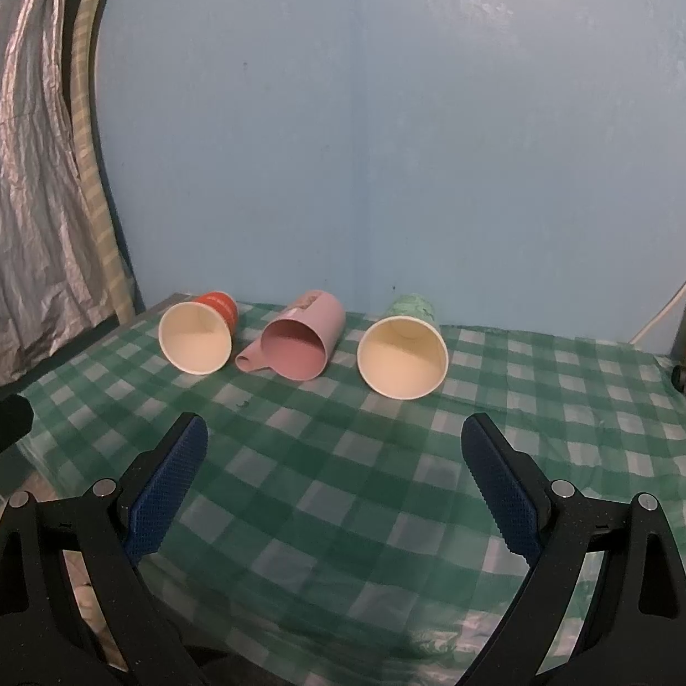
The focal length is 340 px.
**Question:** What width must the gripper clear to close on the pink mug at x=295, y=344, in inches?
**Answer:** About 2.9 inches

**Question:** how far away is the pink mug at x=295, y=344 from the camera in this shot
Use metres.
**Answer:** About 0.388 metres

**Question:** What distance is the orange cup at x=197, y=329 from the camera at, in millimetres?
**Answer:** About 377 millimetres

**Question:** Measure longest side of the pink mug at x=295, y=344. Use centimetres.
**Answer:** About 10.8 centimetres

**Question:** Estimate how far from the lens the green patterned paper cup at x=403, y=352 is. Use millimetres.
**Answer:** About 371 millimetres

